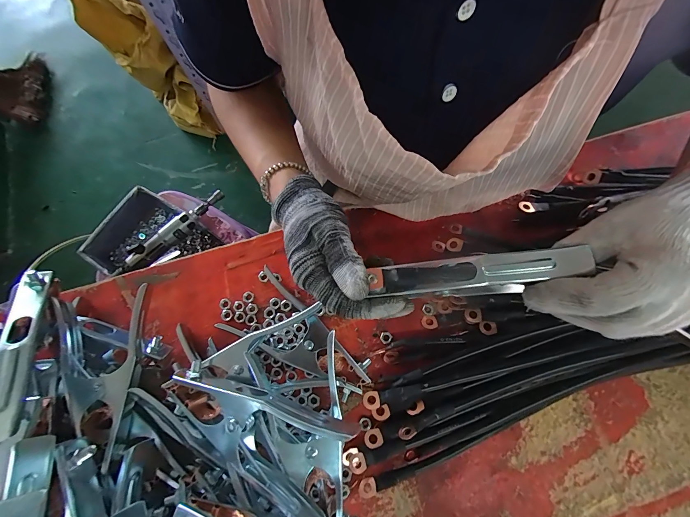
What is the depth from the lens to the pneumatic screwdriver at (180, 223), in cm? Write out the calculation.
Opposite edges: (124, 266), (223, 196)
Actual span across the line of sight ≈ 24.3 cm
Apparent span = √((223 − 124)² + (266 − 196)²) = 121 px
Focal length ≈ 310 px
Depth = focal length × actual span / apparent span = 310 × 24.3 / 121 = 62.3 cm
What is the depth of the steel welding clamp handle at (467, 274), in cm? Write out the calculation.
Opposite edges: (369, 286), (595, 264)
Actual span across the line of sight ≈ 16.0 cm
Apparent span = √((595 − 369)² + (286 − 264)²) = 227 px
Depth = focal length × actual span / apparent span = 310 × 16.0 / 227 = 21.9 cm
